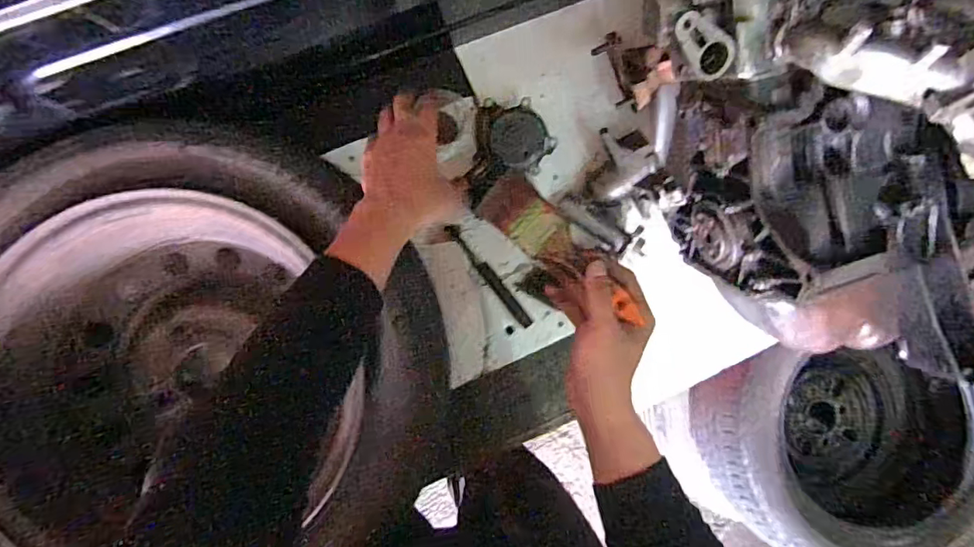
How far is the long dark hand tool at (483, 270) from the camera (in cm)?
72.9
